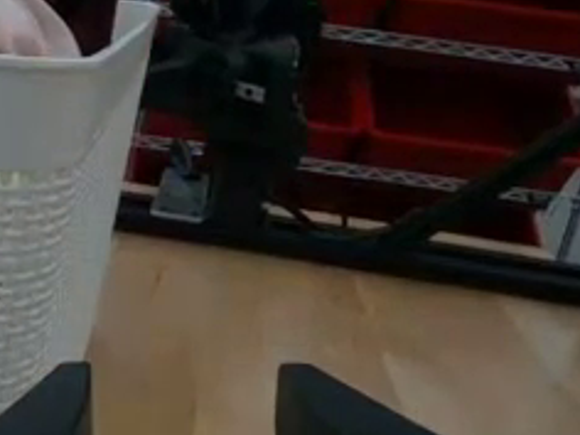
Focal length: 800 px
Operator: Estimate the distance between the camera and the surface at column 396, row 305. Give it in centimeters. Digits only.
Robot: 69.3
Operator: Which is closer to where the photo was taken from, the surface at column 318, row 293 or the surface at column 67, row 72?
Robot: surface at column 67, row 72
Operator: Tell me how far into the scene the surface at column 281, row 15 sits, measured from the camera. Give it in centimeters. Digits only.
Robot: 64.4
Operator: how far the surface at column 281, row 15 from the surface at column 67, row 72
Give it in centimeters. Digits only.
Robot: 49.7
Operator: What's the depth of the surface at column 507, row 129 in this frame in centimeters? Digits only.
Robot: 228.6
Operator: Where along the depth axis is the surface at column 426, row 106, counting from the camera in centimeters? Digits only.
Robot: 227.9
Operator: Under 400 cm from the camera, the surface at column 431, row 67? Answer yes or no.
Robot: yes
